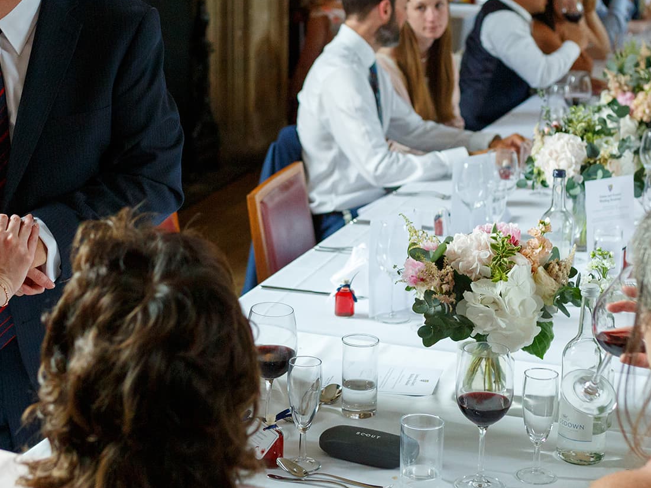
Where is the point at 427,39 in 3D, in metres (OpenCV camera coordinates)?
(0.40, -0.81, 4.88)

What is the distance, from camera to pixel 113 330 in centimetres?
123

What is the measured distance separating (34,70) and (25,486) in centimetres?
120

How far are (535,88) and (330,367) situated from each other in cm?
353

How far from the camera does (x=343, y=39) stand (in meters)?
4.17

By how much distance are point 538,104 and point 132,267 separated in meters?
4.31

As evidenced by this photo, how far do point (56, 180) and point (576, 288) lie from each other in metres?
0.99

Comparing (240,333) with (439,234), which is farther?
(439,234)

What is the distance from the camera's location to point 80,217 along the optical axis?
7.52ft

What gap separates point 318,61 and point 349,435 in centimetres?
235

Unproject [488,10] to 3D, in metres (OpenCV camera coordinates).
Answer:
(0.76, -1.09, 5.72)

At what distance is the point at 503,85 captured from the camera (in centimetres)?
576

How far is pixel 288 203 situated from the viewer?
11.8 ft

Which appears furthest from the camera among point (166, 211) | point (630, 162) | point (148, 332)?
point (630, 162)

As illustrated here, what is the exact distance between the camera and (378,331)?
260 cm

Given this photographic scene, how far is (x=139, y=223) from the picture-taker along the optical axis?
1426 mm

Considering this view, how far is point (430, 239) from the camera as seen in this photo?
2.22m

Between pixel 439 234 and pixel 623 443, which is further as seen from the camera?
pixel 439 234

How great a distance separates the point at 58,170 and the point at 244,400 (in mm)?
1182

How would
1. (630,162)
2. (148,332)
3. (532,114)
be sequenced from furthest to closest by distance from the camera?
(532,114), (630,162), (148,332)

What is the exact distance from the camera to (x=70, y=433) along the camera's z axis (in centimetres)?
125

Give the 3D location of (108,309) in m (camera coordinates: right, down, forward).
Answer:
(-0.22, 0.07, 1.23)

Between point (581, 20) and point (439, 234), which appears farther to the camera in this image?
point (581, 20)
